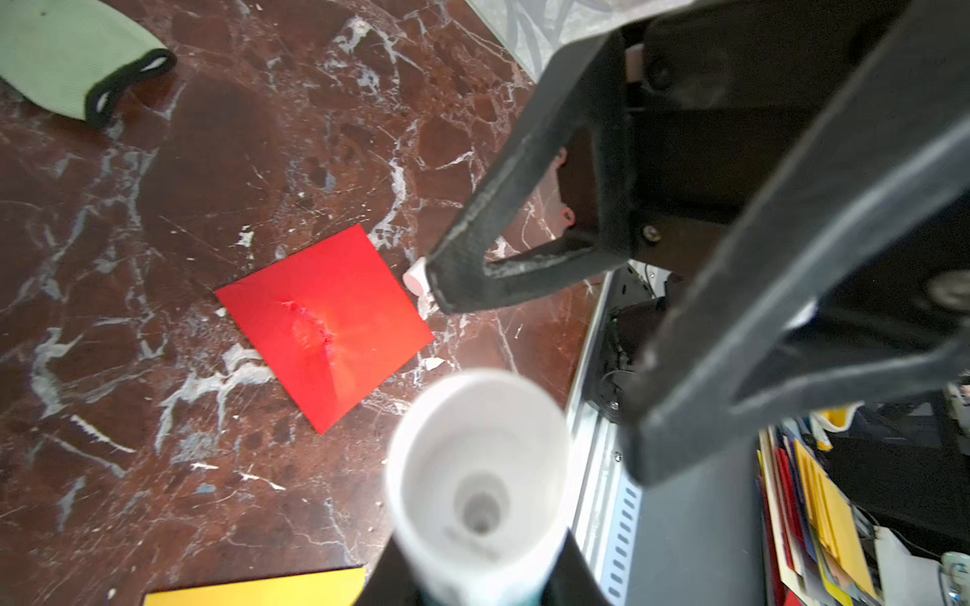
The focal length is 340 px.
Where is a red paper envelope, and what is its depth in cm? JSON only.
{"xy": [331, 322], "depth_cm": 25.0}
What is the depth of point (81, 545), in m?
0.165
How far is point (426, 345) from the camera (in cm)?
29.0
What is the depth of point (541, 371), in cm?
35.1
